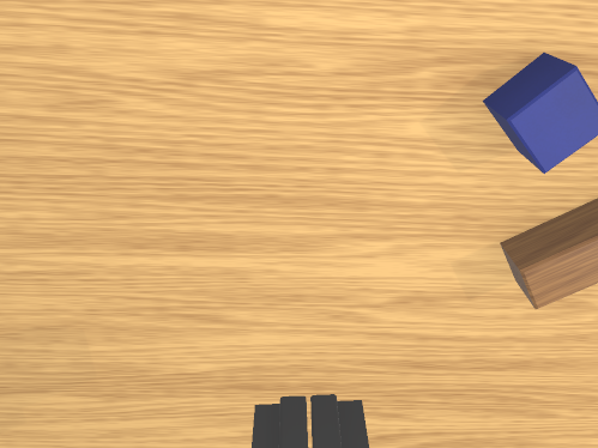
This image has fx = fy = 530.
the spot at (x=108, y=28) or the spot at (x=595, y=355) in front:
spot at (x=108, y=28)
the block located at (x=548, y=112) distance from viewpoint (cm):
17.0
distance camera to the spot at (x=76, y=59) (cm):
18.4
sensor-to-spot at (x=400, y=340) distance (cm):
24.4
camera range to the spot at (x=11, y=235) (cm):
21.4
